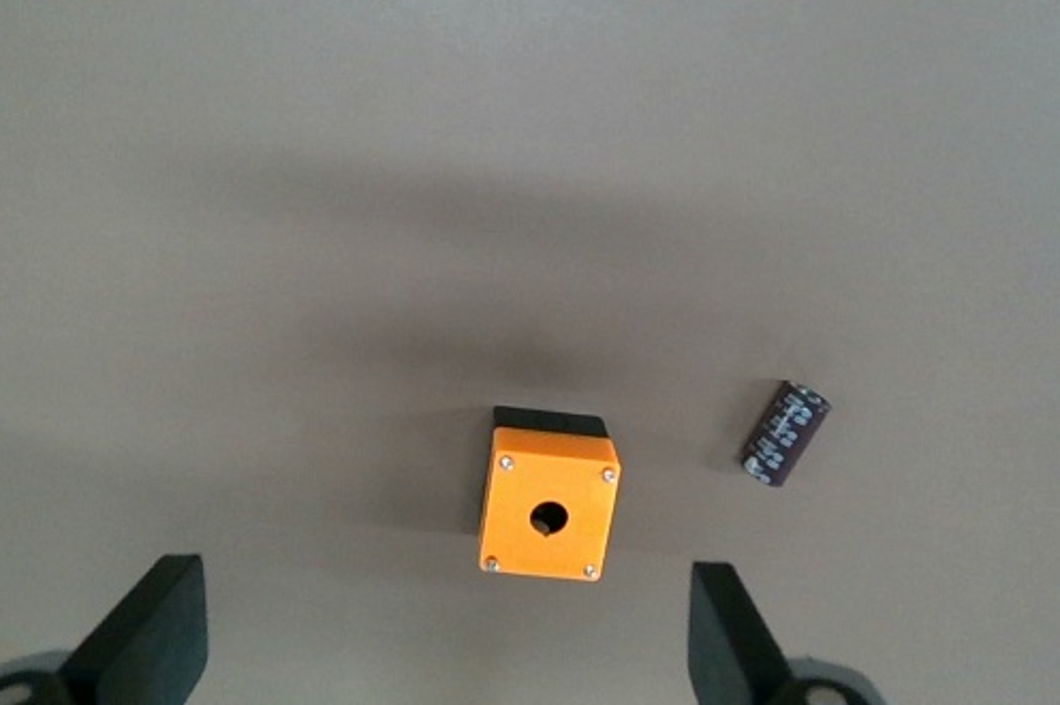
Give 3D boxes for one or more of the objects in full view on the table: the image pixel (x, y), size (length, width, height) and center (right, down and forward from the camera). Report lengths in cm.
- orange plastic box: [554, 477]; [8.2, 7.2, 6.2]; [0.8, 7.9, 50.6] cm
- black cylindrical capacitor: [776, 443]; [6.2, 2.4, 2.9]; [15.5, 4.7, 52.1] cm

